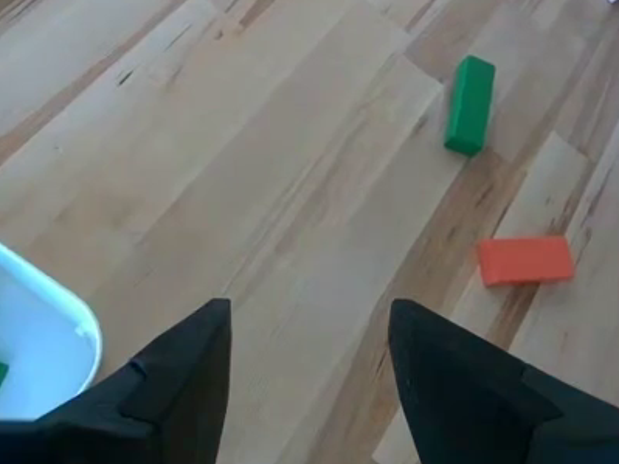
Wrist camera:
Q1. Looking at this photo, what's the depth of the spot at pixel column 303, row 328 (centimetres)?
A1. approximately 29.6 cm

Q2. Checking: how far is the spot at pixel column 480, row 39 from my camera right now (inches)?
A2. approximately 16.2 in

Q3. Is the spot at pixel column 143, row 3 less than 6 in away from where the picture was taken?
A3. nope

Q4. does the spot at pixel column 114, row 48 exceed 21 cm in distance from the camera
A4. yep

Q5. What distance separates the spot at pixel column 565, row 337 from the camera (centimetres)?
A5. approximately 34.7 cm

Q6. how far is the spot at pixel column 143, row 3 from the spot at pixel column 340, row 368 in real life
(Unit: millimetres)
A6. approximately 272 mm

